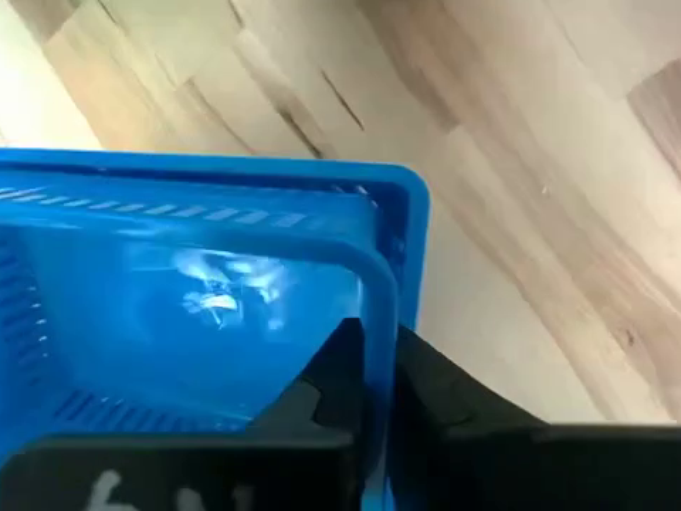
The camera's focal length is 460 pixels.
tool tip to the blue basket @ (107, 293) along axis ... 5.9 cm
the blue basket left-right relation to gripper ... left
